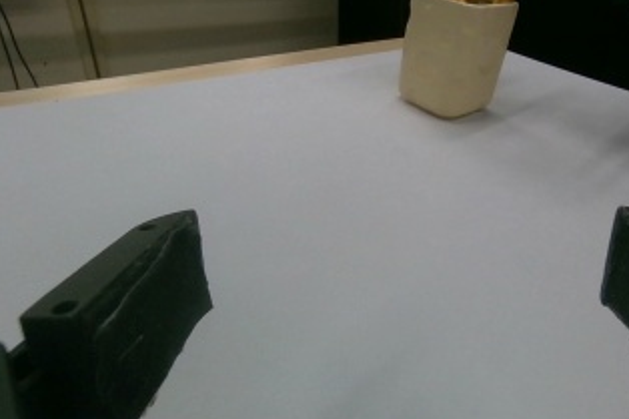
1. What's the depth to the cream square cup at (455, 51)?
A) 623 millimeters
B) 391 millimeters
B) 391 millimeters
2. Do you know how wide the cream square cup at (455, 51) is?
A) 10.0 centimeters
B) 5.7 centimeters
A) 10.0 centimeters
